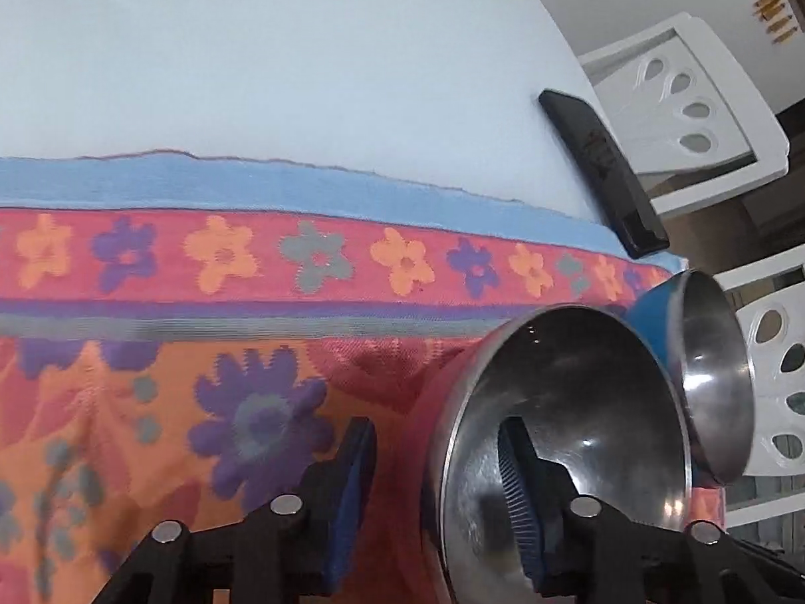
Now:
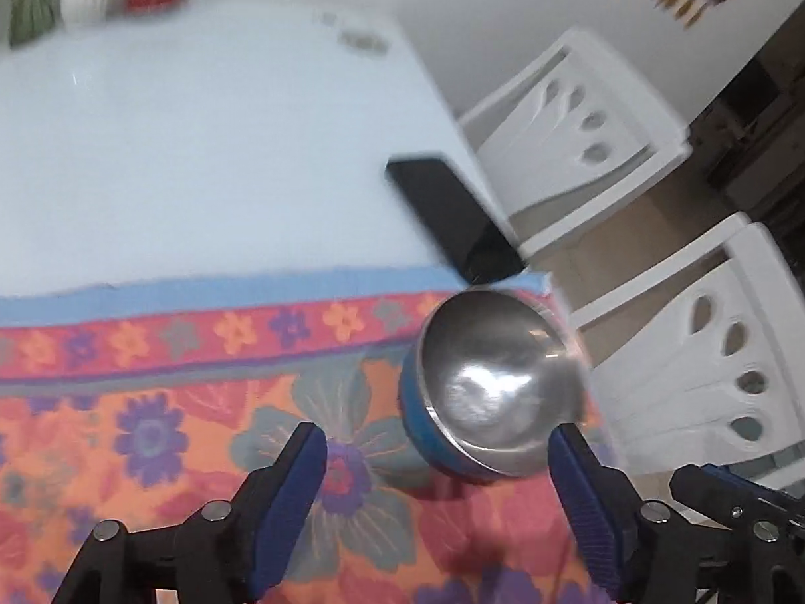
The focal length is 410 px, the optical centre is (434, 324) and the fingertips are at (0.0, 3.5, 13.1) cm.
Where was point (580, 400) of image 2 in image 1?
[753, 405]
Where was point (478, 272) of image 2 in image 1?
[635, 241]
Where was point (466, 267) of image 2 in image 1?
[625, 233]
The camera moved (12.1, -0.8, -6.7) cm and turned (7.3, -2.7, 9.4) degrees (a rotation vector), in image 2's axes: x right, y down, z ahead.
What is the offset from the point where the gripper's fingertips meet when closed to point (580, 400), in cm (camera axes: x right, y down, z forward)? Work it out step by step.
Same point in image 1: (753, 405)
Lens distortion: too large to triangulate
Depth by eye: about 25.0 cm
Right of the camera: about 9.4 cm
Down from the camera: about 4.9 cm
Offset = (right, down, depth) - fingertips = (9.4, 4.9, 25.0) - (0.0, 3.5, 13.1) = (9.4, 1.4, 11.9) cm
Would closing now pinch that exact spot? no
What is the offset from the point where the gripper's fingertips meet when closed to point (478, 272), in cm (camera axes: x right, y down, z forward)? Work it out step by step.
Same point in image 1: (635, 241)
Lens distortion: too large to triangulate
Depth by eye: about 34.9 cm
Right of the camera = (x - centre x) * depth / focal length = (478 - 434) * 34.9 / 410 = 3.7 cm
Down from the camera = (y - centre y) * depth / focal length = (272 - 324) * 34.9 / 410 = -4.4 cm
Offset = (right, down, depth) - fingertips = (3.7, -4.4, 34.9) - (0.0, 3.5, 13.1) = (3.7, -7.9, 21.8) cm
Would closing now pinch that exact spot? no
